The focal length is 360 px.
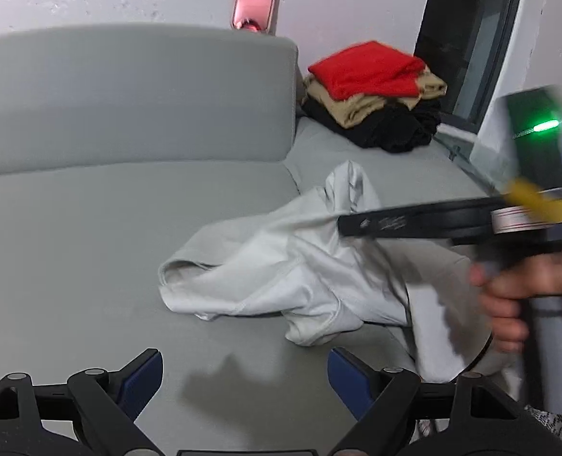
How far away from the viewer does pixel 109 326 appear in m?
0.274

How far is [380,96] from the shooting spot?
22.78 inches

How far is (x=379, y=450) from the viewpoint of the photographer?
0.059 m

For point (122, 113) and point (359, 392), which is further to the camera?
point (122, 113)

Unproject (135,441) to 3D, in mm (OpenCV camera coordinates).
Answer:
(-29, 42, 58)

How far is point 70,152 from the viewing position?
0.529m

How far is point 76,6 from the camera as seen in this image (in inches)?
21.15

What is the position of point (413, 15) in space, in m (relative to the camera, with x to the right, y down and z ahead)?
(0.338, -0.543, 0.752)

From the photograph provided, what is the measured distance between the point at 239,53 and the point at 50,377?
576 mm

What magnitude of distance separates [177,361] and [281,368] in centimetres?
8.2

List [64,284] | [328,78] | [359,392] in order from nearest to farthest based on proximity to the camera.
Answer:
[359,392]
[64,284]
[328,78]

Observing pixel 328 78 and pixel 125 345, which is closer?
pixel 125 345

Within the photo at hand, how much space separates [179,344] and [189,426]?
0.075m

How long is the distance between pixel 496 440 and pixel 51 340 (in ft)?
0.997

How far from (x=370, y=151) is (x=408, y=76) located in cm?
17.5

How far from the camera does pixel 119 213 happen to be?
1.405 ft

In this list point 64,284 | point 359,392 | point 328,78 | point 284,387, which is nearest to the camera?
point 359,392

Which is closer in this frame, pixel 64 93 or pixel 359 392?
pixel 359 392

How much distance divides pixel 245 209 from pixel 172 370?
281mm

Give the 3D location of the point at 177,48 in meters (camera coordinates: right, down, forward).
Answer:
(-0.171, -0.317, 0.554)

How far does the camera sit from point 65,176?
490 mm

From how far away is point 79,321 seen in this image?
268 millimetres

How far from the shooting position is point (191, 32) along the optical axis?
1.832 feet
